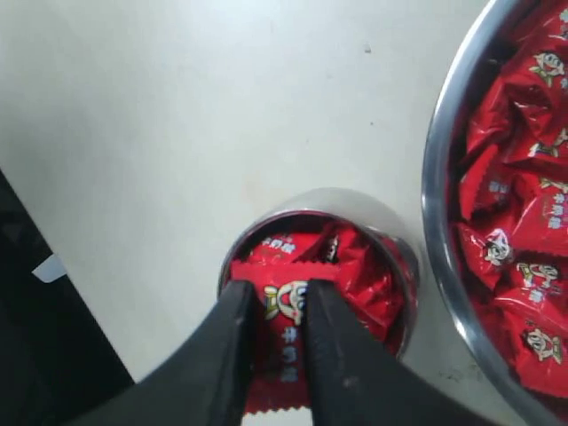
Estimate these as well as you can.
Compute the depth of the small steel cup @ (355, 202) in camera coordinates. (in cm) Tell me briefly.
The small steel cup @ (355, 202) sits about 21.1 centimeters away.
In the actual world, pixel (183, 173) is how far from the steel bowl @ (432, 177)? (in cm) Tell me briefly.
Around 13.6 centimeters.
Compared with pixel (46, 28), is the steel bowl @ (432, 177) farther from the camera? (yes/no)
No.
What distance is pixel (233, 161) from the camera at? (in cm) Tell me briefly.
23.6 centimeters.
